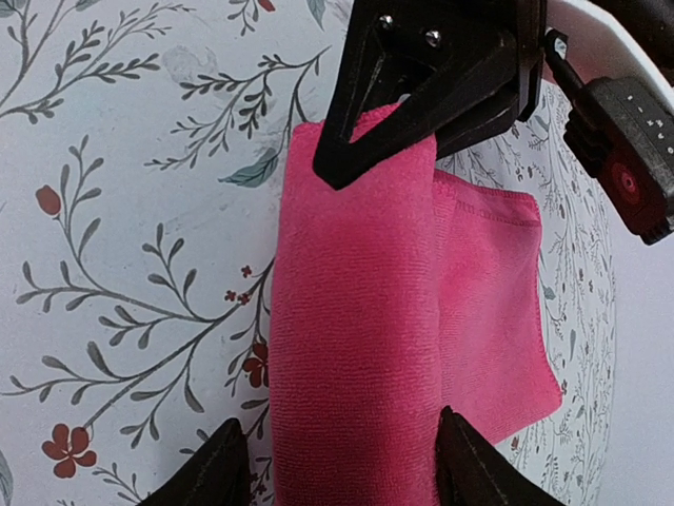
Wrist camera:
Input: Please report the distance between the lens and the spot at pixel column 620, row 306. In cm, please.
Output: 40.9 centimetres.
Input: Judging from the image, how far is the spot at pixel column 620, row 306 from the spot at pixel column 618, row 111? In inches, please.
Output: 18.9 inches.
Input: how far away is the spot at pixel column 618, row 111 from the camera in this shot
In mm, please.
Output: 80 millimetres.
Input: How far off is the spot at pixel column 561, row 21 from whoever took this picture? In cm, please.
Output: 9.4 centimetres.
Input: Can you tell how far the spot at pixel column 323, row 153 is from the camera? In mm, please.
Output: 126 millimetres.
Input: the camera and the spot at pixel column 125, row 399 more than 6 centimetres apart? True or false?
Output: True.
